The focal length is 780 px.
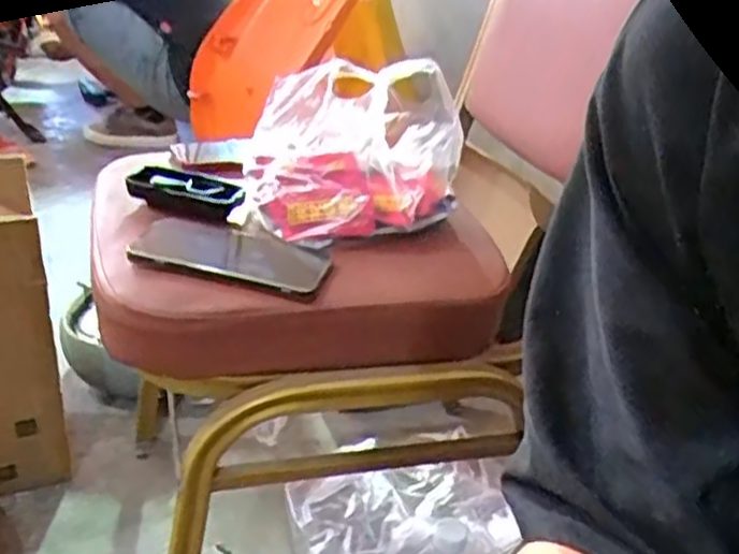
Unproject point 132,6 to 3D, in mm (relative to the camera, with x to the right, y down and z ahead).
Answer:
(-507, -578, 1676)

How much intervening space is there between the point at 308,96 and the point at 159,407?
558mm

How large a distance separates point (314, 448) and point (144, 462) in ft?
0.849

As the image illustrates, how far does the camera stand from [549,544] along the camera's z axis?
35.6 centimetres

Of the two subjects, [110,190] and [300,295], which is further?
[110,190]

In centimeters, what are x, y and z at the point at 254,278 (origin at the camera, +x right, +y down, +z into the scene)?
(-9.5, 0.1, 64.7)

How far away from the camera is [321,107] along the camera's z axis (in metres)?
0.799

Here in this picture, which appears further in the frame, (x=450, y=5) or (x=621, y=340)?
(x=450, y=5)

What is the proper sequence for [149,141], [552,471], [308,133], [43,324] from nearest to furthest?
1. [552,471]
2. [308,133]
3. [43,324]
4. [149,141]

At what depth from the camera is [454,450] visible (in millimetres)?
750

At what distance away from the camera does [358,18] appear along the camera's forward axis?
1.398 meters

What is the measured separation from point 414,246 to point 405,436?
0.572 m

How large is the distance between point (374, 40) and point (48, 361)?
80.1cm

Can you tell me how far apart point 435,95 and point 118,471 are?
2.369 ft

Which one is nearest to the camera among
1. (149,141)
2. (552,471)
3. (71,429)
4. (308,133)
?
(552,471)

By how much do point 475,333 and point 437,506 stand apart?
0.476 metres

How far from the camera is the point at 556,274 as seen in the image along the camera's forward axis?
1.209 ft

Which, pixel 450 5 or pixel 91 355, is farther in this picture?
pixel 450 5

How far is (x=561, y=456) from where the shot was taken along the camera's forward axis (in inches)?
14.10

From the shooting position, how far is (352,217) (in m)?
0.734

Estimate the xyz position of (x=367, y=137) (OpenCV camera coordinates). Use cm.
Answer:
(-0.2, -13.4, 75.6)

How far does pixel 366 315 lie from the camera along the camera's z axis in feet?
2.241

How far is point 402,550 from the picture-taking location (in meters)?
1.018
